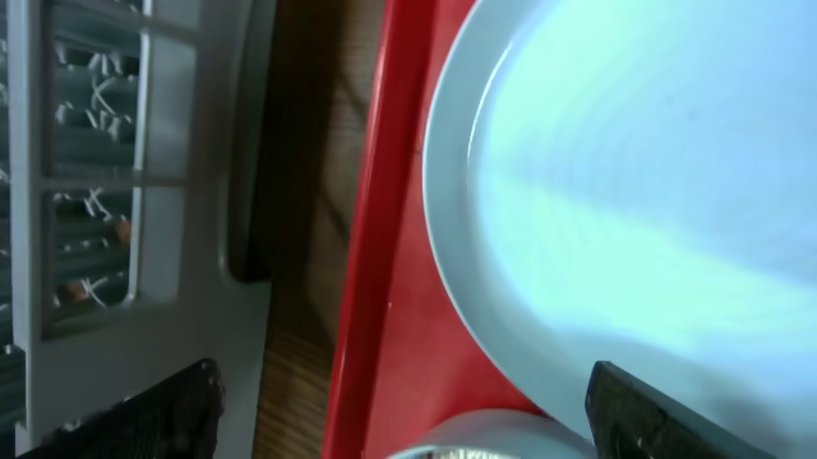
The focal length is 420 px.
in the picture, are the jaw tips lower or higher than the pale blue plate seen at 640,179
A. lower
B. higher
A

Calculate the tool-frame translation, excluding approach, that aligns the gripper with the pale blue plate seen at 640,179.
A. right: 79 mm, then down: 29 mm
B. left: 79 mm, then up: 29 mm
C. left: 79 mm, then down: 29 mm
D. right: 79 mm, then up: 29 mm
D

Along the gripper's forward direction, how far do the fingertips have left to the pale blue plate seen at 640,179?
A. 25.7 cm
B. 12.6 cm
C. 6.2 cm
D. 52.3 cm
C

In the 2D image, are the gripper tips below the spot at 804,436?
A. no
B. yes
A

